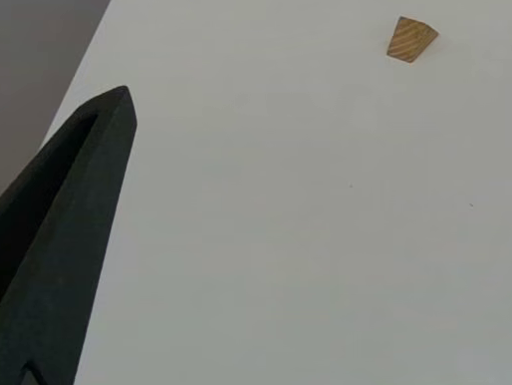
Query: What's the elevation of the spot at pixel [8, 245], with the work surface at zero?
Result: around 10.1 inches
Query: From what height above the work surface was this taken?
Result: around 12.7 inches
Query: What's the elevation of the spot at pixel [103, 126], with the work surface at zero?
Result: around 10.0 inches
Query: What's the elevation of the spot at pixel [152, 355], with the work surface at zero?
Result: around 0.0 inches
